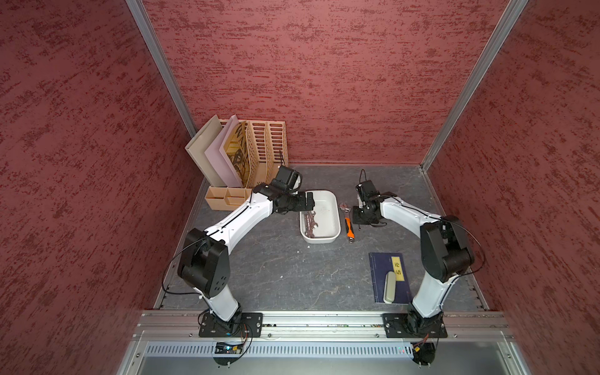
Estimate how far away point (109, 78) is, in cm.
63.8
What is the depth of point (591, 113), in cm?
54.0
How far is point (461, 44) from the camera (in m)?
0.813
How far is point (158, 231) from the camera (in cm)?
85.9
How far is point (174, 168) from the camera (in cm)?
95.2
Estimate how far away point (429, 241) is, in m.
0.500
